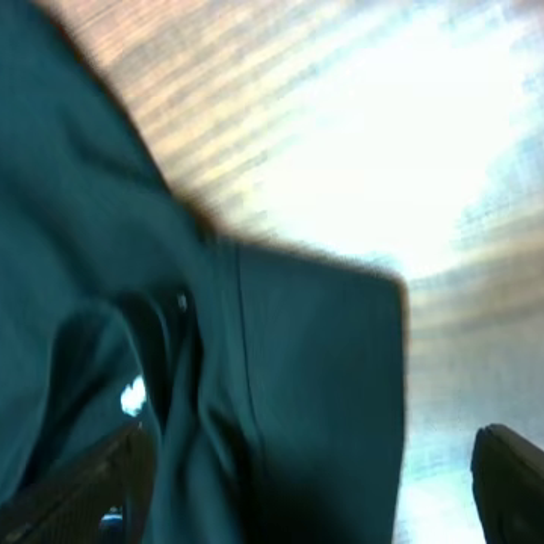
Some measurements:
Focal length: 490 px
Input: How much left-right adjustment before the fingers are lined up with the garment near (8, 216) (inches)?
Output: left 5.5 inches
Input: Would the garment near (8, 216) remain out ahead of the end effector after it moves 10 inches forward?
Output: no
